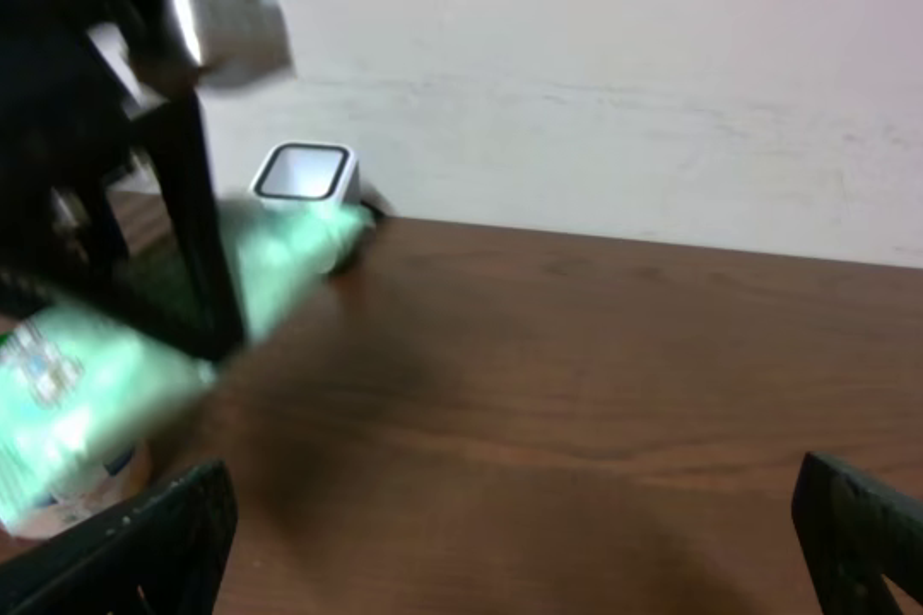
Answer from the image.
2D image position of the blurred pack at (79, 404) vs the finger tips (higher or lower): higher
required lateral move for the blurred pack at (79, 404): left
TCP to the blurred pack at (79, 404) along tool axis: 0.063 m
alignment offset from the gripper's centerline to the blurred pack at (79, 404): left by 0.127 m; down by 0.023 m
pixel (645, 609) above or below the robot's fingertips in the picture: below
